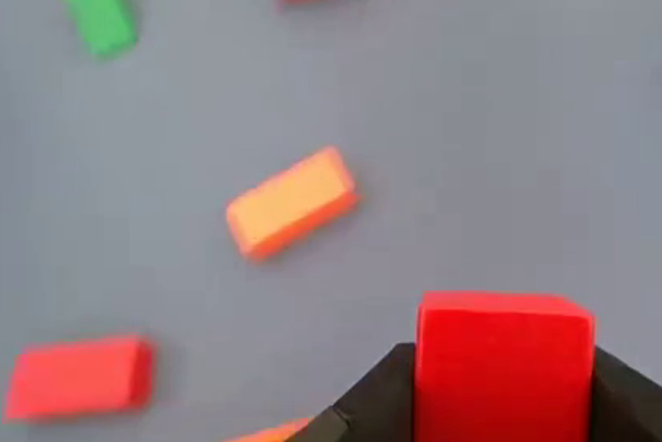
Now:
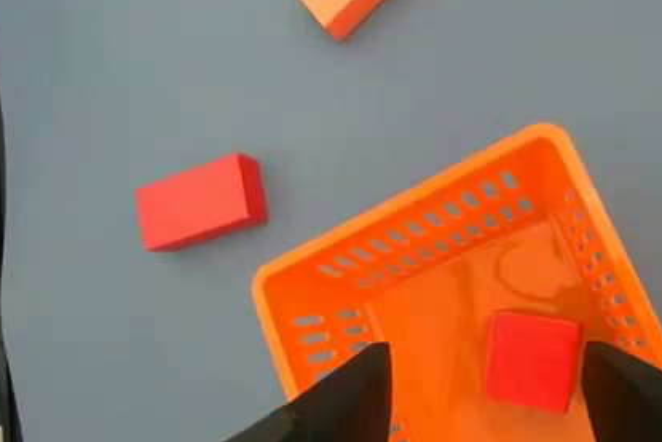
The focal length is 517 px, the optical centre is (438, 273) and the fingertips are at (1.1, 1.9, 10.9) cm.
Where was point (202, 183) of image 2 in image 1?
[91, 361]
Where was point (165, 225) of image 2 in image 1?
[37, 396]
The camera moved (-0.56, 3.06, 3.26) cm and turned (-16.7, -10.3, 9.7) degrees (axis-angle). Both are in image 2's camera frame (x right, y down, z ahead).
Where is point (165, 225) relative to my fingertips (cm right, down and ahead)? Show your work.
Match in image 1: (37, 396)
Lens distortion: small
Corrected for the turn = (37, 396) rotated by (16.7, 10.3, -9.7) degrees = (191, 288)
Parallax in y = 288 - 225 = 63 px
Pixels from centre = 288 - 273 = 15 px
Depth = (focal length * move down - pixels from centre * move ahead) / parallax = (517 * 3.06 - 15 * 3.26) / 63 = (1582.02 - 48.9) / 63 = 1533.12 / 63 = 24.3 cm
Right of the camera ~ -13.0 cm
Down from the camera ~ -2.3 cm
Offset = (right, down, depth) - fingertips = (-13.0, -2.3, 24.3) - (1.1, 1.9, 10.9) = (-14.1, -4.2, 13.4) cm
Is that point where the fingertips would close? no
